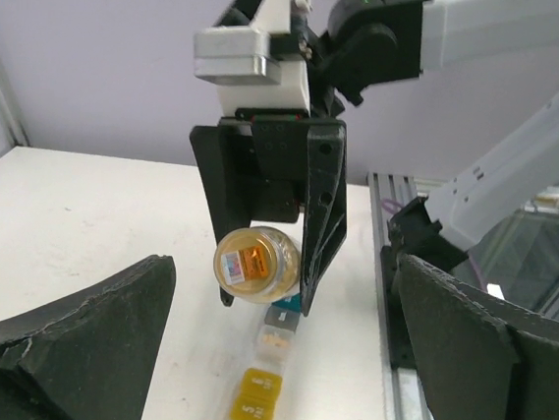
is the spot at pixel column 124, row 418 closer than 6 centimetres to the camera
no

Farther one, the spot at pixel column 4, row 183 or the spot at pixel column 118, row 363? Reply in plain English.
the spot at pixel column 4, row 183

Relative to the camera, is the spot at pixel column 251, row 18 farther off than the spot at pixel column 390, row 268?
no

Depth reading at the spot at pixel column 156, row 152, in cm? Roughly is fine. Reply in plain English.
79 centimetres from the camera.

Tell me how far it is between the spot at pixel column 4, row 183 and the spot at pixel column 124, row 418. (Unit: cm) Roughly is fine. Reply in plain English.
approx 72 centimetres

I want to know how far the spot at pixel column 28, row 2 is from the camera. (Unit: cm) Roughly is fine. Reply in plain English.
Close to 64 centimetres.

